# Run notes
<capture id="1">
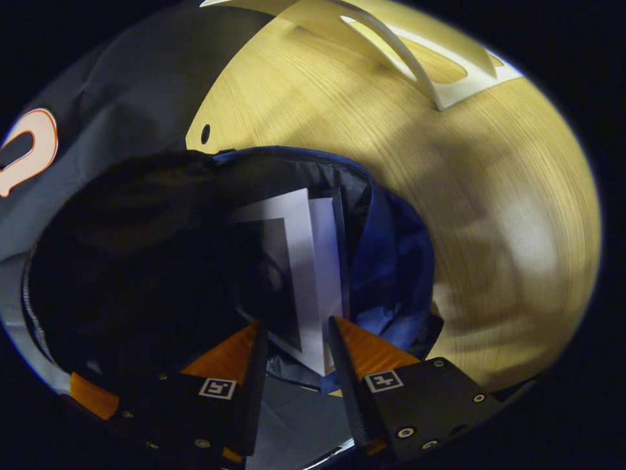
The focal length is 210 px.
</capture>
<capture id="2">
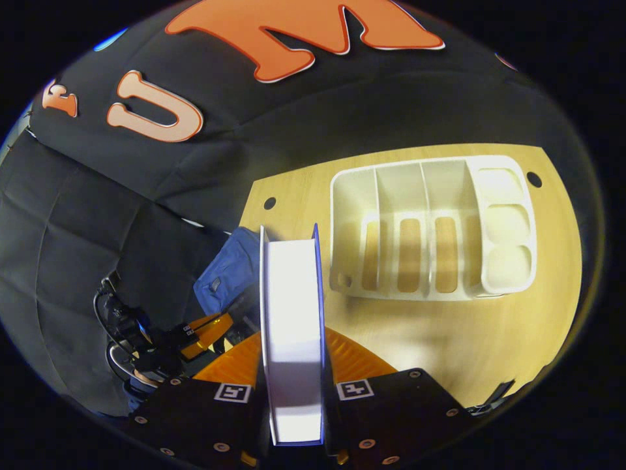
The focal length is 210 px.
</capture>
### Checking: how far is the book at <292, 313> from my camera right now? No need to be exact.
114 mm

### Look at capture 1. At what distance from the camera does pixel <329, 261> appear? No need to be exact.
136 mm

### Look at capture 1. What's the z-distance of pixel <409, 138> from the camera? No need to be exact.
141 mm

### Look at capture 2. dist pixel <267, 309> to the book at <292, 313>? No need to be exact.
15 mm

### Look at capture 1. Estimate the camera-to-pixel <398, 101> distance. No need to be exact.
135 mm

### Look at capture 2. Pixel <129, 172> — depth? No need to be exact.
530 mm

